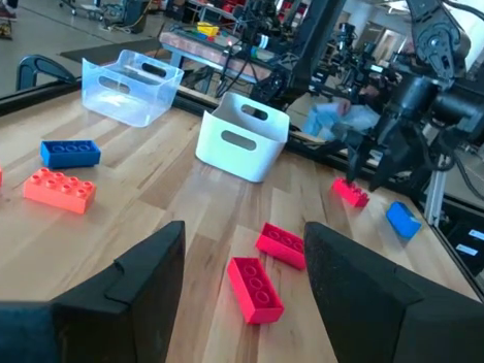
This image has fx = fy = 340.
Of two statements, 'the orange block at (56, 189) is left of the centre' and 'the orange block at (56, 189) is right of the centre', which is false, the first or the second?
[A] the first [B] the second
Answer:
[B]
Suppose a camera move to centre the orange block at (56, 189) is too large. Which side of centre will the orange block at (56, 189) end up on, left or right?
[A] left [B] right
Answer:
[B]
